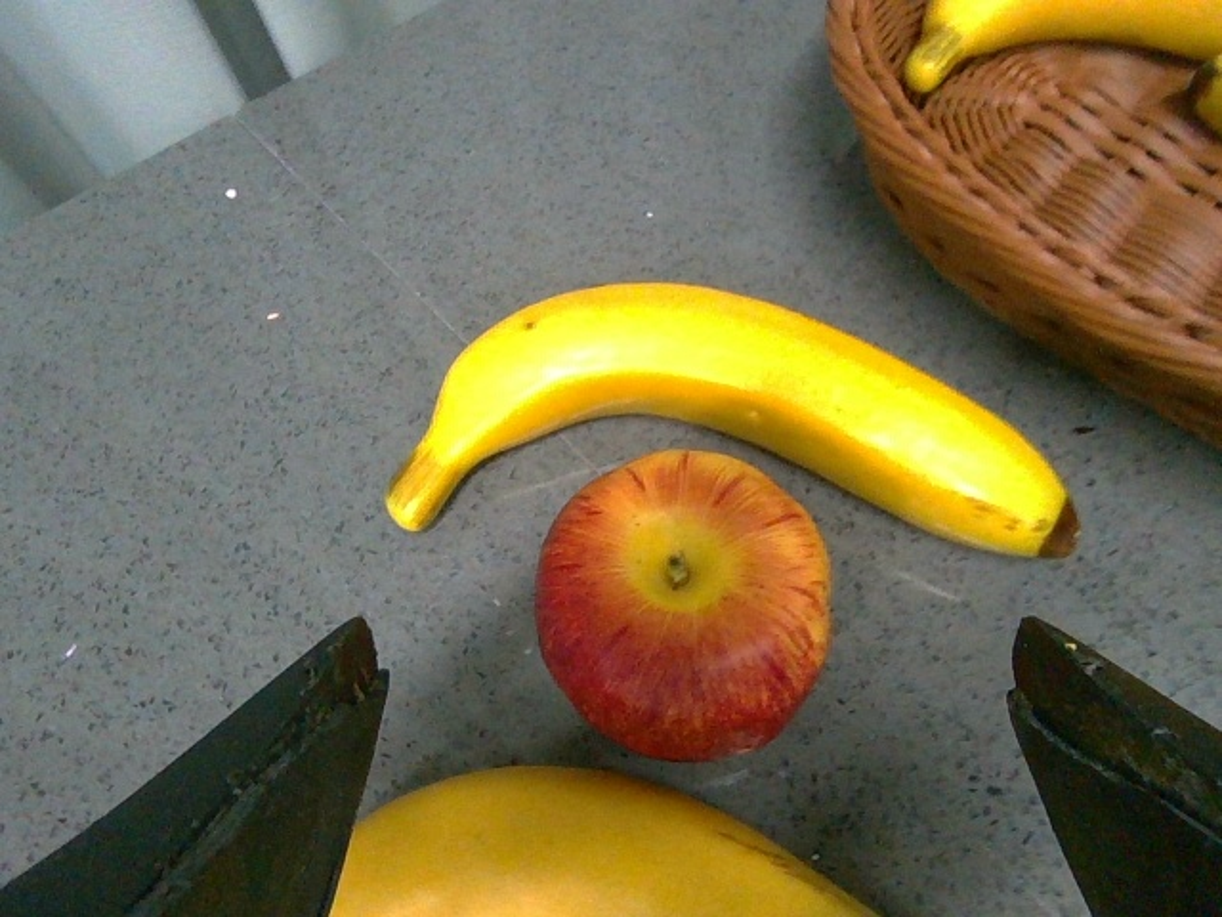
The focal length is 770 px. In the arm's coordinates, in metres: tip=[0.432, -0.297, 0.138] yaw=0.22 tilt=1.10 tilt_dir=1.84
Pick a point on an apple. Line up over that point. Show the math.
Apple: pixel (684, 574)
Spot straight below the gripper: (676, 730)
Gap right in the image ≈ 0.003 m
Gap up in the image ≈ 0.031 m
Image right, in the arm's axes = (cos(yaw), sin(yaw)) = (cos(0.22), sin(0.22)) = (0.976, 0.218)
Image up, in the arm's axes = (-sin(yaw), cos(yaw)) = (-0.218, 0.976)
Move = gap right × image right + gap up × image up = 0.003 × (0.976, 0.218) + 0.031 × (-0.218, 0.976) = (-0.004, 0.031) m
Goal = tip + move = (0.432, -0.297) + (-0.004, 0.031) = (0.428, -0.266) m
Distance to move = √((-0.004)² + 0.031²) = 0.031 m
Lined up to begin with (within 0.02 m)? 0.031 ≥ 0.02, so no
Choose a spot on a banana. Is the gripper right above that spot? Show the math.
Banana: pixel (745, 367)
Spot straight below the gripper: (676, 730)
Gap right in the image ≈ 0.023 m
Gap up in the image ≈ 0.103 m
Image right, in the arm's axes = (cos(yaw), sin(yaw)) = (cos(0.22), sin(0.22)) = (0.976, 0.218)
Image up, in the arm's axes = (-sin(yaw), cos(yaw)) = (-0.218, 0.976)
Move = gap right × image right + gap up × image up = 0.023 × (0.976, 0.218) + 0.103 × (-0.218, 0.976) = (0.000, 0.106) m
Goal = tip + move = (0.432, -0.297) + (0.000, 0.106) = (0.432, -0.191) m
Distance to move = √(0.000² + 0.106²) = 0.106 m
Lined up (within 0.02 m)? 0.106 ≥ 0.02, so no
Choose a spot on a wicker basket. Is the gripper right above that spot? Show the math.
Wicker basket: pixel (1054, 180)
Spot straight below the gripper: (676, 730)
Gap right in the image ≈ 0.144 m
Gap up in the image ≈ 0.201 m
Image right, in the arm's axes = (cos(yaw), sin(yaw)) = (cos(0.22), sin(0.22)) = (0.976, 0.218)
Image up, in the arm's axes = (-sin(yaw), cos(yaw)) = (-0.218, 0.976)
Move = gap right × image right + gap up × image up = 0.144 × (0.976, 0.218) + 0.201 × (-0.218, 0.976) = (0.097, 0.228) m
Goal = tip + move = (0.432, -0.297) + (0.097, 0.228) = (0.529, -0.069) m
Distance to move = √(0.097² + 0.228²) = 0.248 m
Lined up (within 0.02 m)? 0.248 ≥ 0.02, so no
